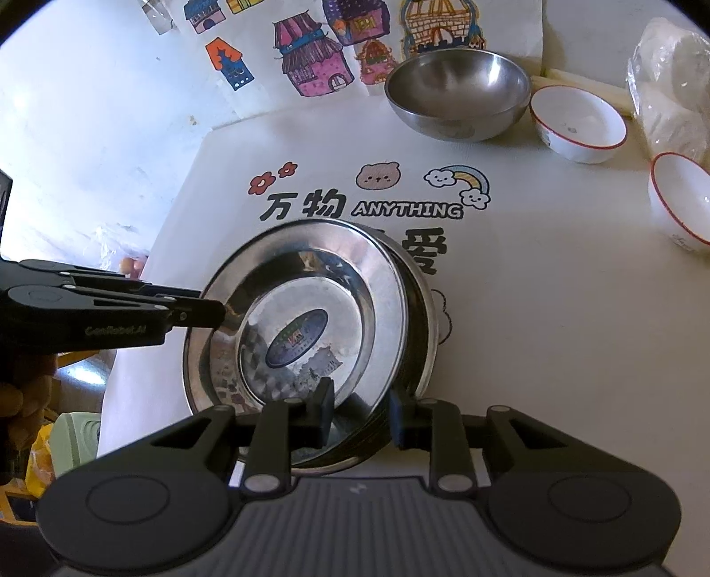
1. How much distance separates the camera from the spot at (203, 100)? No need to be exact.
Around 14 inches.
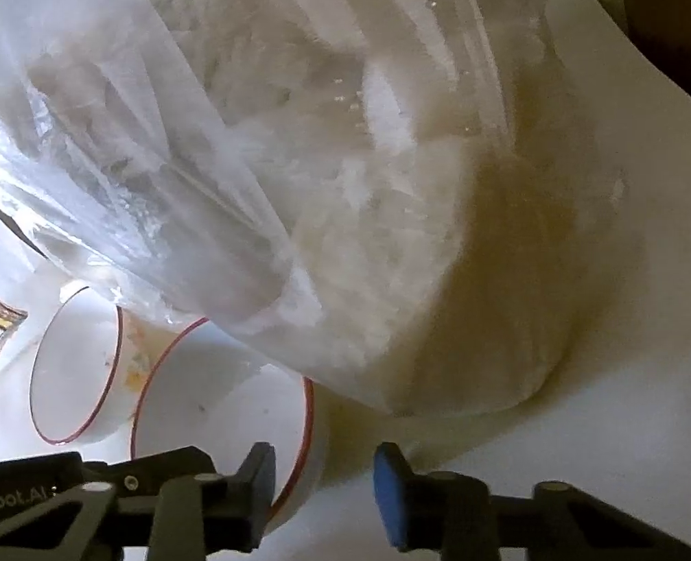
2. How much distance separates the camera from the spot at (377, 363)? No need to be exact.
Around 4 inches.
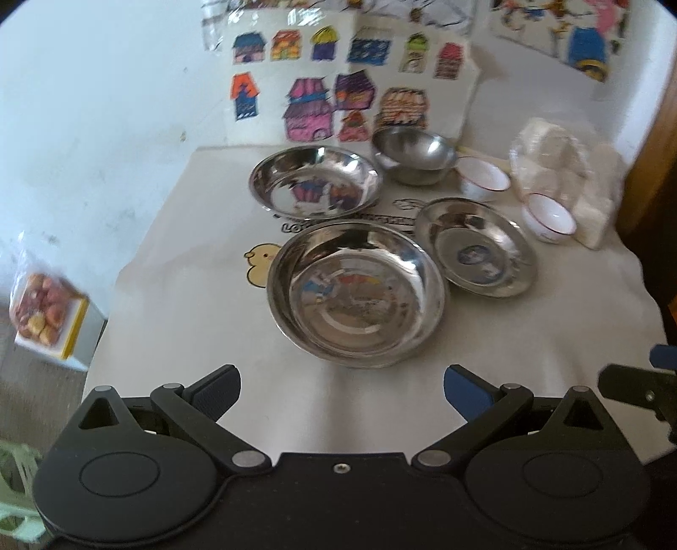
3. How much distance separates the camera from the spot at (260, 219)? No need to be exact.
Around 14 inches.
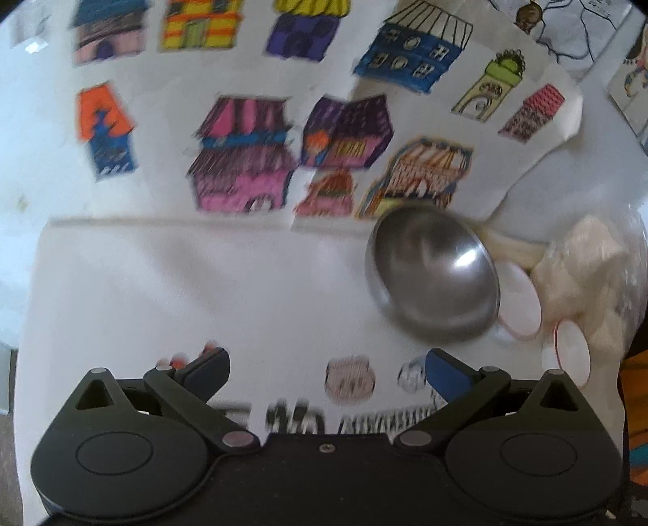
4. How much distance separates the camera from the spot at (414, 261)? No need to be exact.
Around 10 inches.
